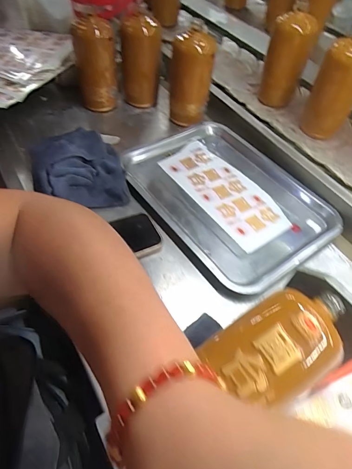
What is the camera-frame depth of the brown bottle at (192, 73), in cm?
63.9
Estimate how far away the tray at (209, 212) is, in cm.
56.7
